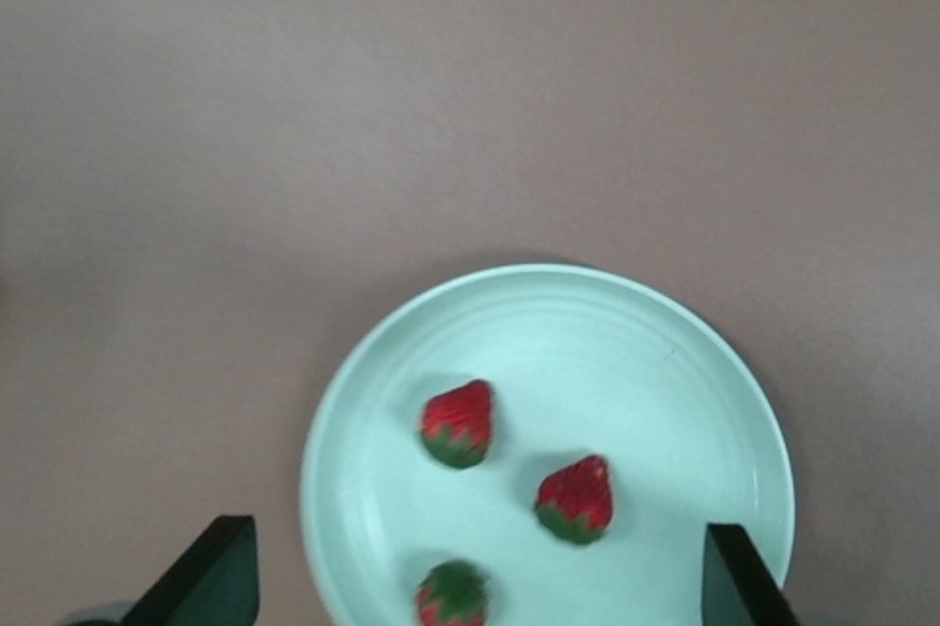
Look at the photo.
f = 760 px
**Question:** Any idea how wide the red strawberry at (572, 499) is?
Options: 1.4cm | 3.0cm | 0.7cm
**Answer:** 3.0cm

